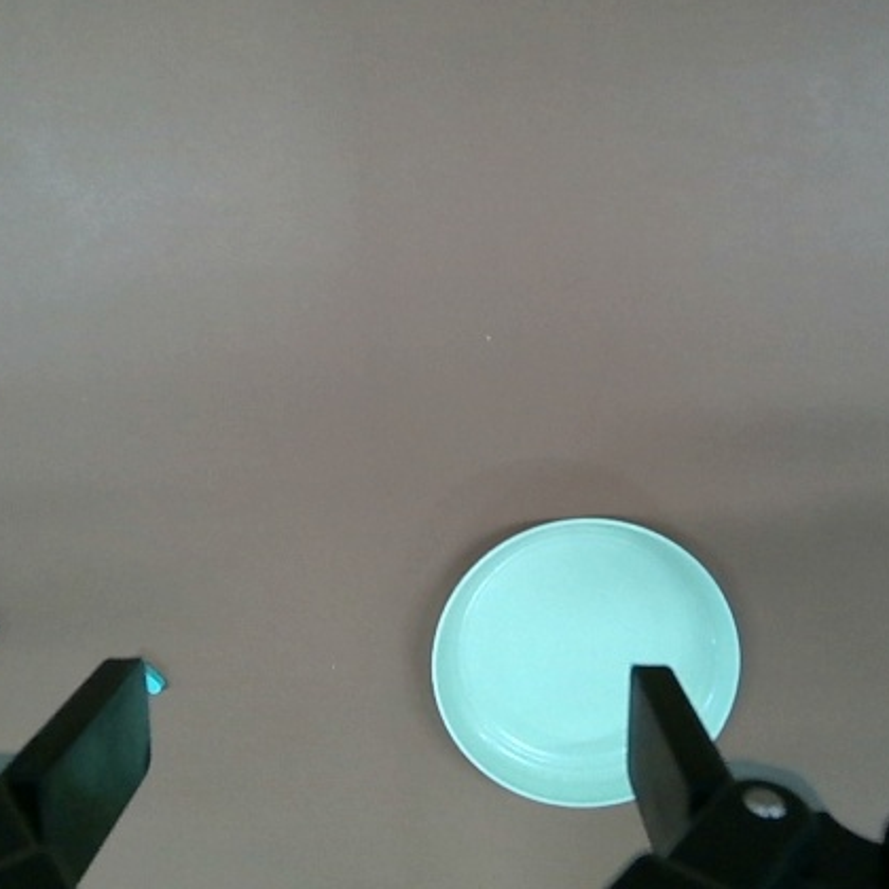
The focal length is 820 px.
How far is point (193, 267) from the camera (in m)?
0.52
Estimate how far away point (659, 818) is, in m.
0.13
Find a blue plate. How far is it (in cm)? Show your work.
Location: (578, 602)
Edge pixels: (459, 748), (704, 569)
Apparent span = √((704 - 459)² + (748 - 569)²) = 303 px
True span ≈ 19.8 cm
Distance from the camera = focal length · true span / apparent span = 820 · 19.8 / 303 = 53.6 cm
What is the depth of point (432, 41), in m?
0.50
